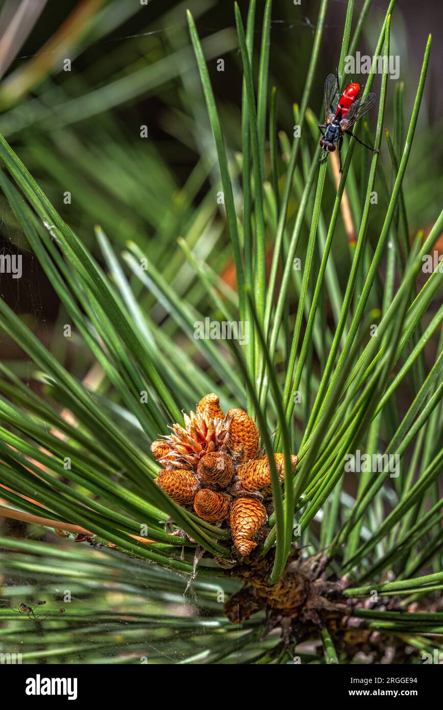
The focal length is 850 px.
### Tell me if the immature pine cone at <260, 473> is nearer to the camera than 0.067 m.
No

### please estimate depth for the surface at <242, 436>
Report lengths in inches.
4.8 in

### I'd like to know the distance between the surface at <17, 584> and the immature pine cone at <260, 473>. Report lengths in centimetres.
4.6 cm

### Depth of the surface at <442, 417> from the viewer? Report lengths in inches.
5.9 in

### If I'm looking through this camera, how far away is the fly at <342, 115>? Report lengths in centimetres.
13.2 cm

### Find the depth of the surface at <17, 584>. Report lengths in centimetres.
13.6 cm

